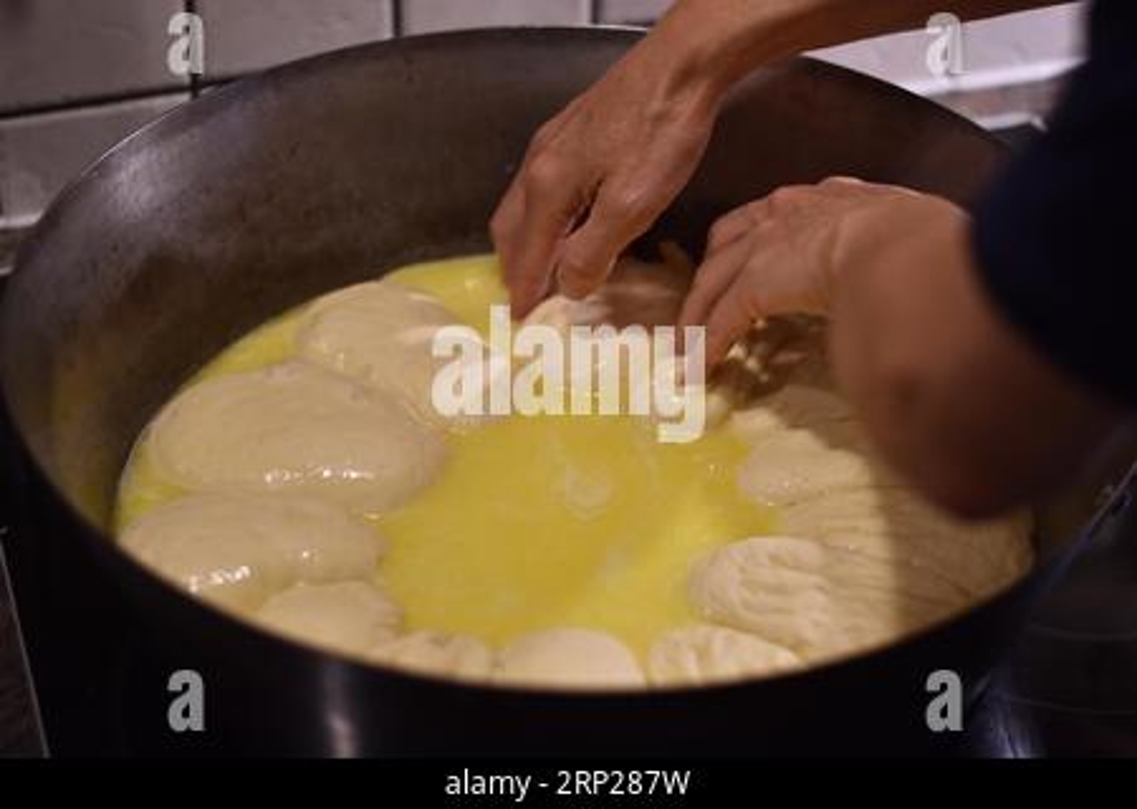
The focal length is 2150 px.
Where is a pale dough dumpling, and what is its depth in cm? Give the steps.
Location: (296, 438)
Opposite edges: (155, 423), (443, 453)
Apparent size = √((443 − 155)² + (453 − 423)²) = 290 px
Actual size ≈ 14.0 cm
Depth = focal length × actual size / apparent size = 2150 × 14.0 / 290 = 103.8 cm
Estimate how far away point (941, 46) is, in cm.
127.9
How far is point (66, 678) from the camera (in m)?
0.946
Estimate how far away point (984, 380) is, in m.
0.698
